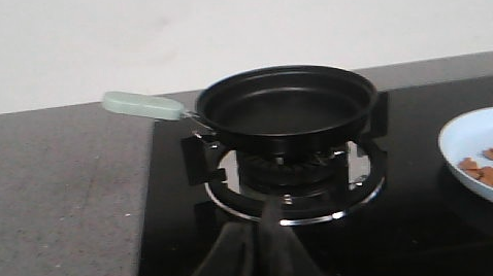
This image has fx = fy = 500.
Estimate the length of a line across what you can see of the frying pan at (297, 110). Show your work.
Physical size ≈ 20.7 cm
Edges: (113, 111), (370, 111)
Apparent size = 370 - 113 = 257 px
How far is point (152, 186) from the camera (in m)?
0.509
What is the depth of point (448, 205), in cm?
44.0
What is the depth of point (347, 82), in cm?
49.7
